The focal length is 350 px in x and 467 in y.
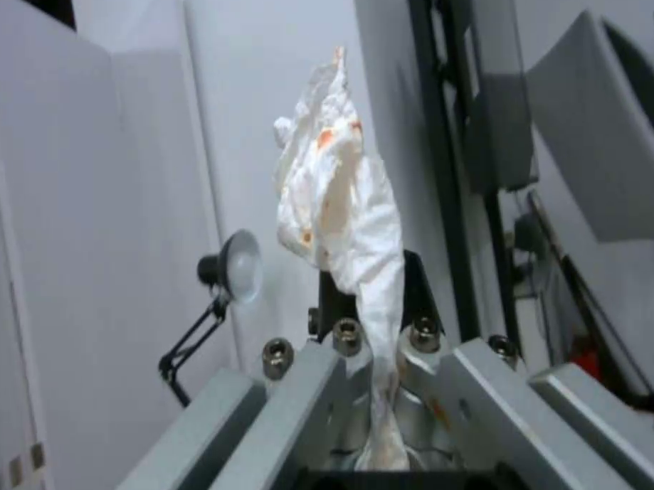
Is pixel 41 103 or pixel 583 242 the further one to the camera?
pixel 583 242

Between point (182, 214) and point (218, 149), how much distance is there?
19.1 centimetres

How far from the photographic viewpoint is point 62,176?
0.936 metres

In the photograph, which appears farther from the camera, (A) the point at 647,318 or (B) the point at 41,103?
(A) the point at 647,318

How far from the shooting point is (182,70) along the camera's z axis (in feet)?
3.205

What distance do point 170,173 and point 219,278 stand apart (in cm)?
45.3

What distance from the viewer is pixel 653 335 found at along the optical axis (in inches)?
88.26

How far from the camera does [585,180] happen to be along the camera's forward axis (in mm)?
1516

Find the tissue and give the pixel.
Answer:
(339, 203)

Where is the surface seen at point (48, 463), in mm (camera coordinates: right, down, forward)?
(-663, 391, 830)

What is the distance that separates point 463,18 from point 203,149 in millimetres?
724

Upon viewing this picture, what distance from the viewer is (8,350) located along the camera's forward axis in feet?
2.643

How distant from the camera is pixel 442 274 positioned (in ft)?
2.865

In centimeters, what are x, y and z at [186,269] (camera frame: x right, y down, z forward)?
(-42.3, 5.5, 105.1)

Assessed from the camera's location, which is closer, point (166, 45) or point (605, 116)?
point (166, 45)

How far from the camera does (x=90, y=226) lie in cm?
96.9

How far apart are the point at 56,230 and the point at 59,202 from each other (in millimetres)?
59

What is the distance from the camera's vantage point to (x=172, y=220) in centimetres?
106.6
